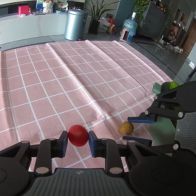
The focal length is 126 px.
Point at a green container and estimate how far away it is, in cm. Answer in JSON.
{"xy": [163, 126], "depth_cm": 17.4}
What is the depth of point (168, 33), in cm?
318.0
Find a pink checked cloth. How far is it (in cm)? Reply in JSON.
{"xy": [45, 86], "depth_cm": 26.7}
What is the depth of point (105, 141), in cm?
10.3
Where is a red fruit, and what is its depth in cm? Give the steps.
Pixel: (78, 135)
Edge pixels: (78, 124), (78, 146)
Size in the image = 146 − 124 = 22 px
Physical size ≈ 2.8 cm
Depth = focal length × physical size ÷ size in the image = 126 × 2.8 ÷ 22 = 16.0 cm
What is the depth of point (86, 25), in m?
1.570
